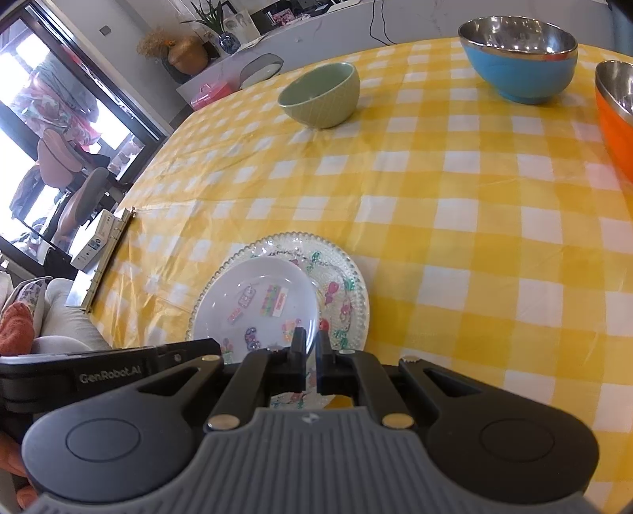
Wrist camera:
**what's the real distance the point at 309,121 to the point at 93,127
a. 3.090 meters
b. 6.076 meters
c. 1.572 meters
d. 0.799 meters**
a. 3.090 meters

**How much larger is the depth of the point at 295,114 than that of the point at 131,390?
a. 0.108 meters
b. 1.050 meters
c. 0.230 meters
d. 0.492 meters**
c. 0.230 meters

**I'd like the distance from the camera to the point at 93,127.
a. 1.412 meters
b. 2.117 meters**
b. 2.117 meters

